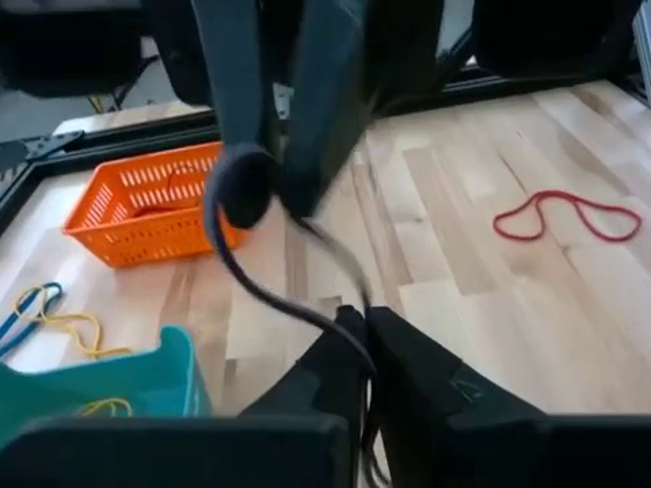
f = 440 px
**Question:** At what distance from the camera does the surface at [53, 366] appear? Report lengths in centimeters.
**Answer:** 32.9 cm.

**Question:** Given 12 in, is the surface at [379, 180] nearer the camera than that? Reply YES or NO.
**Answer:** NO.

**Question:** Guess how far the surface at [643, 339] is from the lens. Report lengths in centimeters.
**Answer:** 27.4 cm.

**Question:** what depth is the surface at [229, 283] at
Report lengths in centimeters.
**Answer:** 36.8 cm.

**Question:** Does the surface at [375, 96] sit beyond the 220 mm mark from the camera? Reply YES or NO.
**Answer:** NO.

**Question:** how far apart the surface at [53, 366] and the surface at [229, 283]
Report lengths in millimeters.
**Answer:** 144 mm.

